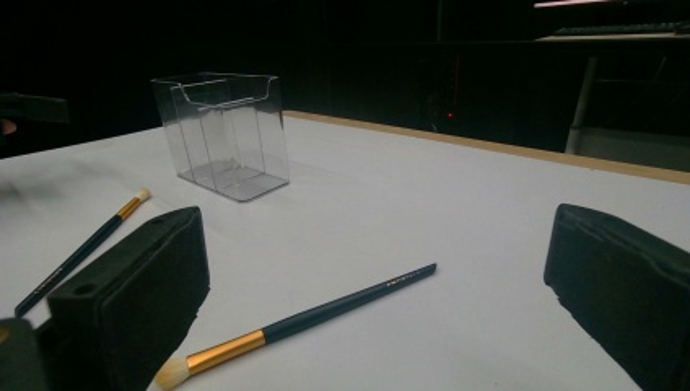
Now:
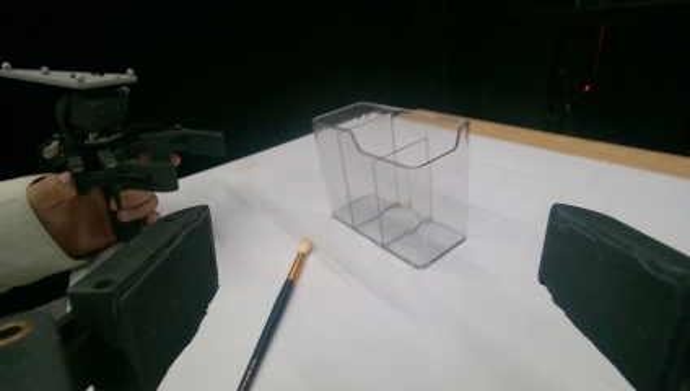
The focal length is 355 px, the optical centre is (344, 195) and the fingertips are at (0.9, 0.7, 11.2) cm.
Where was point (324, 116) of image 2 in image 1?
[163, 79]
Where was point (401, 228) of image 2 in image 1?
[234, 179]
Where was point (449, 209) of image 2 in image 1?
[278, 165]
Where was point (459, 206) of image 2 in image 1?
[282, 162]
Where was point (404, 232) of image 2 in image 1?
[237, 181]
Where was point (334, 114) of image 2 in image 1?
[174, 79]
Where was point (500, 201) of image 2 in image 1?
[328, 162]
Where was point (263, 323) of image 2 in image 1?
[79, 245]
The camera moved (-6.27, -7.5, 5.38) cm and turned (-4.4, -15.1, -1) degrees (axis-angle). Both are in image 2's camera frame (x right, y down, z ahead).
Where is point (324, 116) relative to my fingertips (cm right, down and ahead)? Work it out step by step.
In image 1: (163, 79)
Lens distortion: small
Corrected for the turn = (163, 79) rotated by (4.4, 15.1, 1) degrees = (268, 58)
Parallax in y = 58 - 116 = -58 px
Pixels from centre = 58 - 195 = -137 px
Depth = (focal length · move down - pixels from centre · move ahead) / parallax = (355 · (-7.5) - (-137) · 5.38) / (-58) = (-2662.5 - (-737.06)) / (-58) = -1925.44 / (-58) = 33.2 cm
Right of the camera = (x - centre x) · depth / focal length = (324 - 344) · 33.2 / 355 = -1.9 cm
Down from the camera = (y - centre y) · depth / focal length = (116 - 195) · 33.2 / 355 = -7.4 cm
From the fingertips = (right, down, depth) - fingertips = (-1.9, -7.4, 33.2) - (0.9, 0.7, 11.2) = (-2.8, -8.1, 22.0) cm
Is that point where the fingertips would close? no
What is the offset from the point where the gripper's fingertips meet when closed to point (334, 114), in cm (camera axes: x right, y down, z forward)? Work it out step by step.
In image 1: (174, 79)
Lens distortion: small
Corrected for the turn = (174, 79) rotated by (4.4, 15.1, 1) degrees = (277, 57)
Parallax in x = 277 - 334 = -57 px
Pixels from centre = 277 - 344 = -67 px
Depth = (focal length · move right - pixels from centre · move ahead) / parallax = (355 · (-6.27) - (-67) · 5.38) / (-57) = (-2225.85 - (-360.46)) / (-57) = -1865.39 / (-57) = 32.7 cm
Right of the camera = (x - centre x) · depth / focal length = (334 - 344) · 32.7 / 355 = -0.9 cm
Down from the camera = (y - centre y) · depth / focal length = (114 - 195) · 32.7 / 355 = -7.5 cm
From the fingertips = (right, down, depth) - fingertips = (-0.9, -7.5, 32.7) - (0.9, 0.7, 11.2) = (-1.8, -8.2, 21.5) cm
Is that point where the fingertips would close? no
